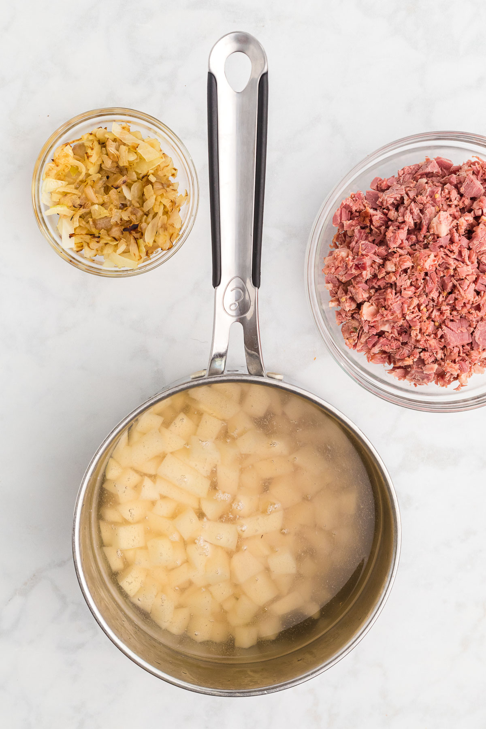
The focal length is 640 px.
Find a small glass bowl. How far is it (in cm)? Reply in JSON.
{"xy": [147, 131], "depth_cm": 38.1}
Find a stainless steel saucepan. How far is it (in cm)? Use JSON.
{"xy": [241, 308], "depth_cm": 34.1}
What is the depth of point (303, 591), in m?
0.356
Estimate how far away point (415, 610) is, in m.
0.414
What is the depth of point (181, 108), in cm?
39.0
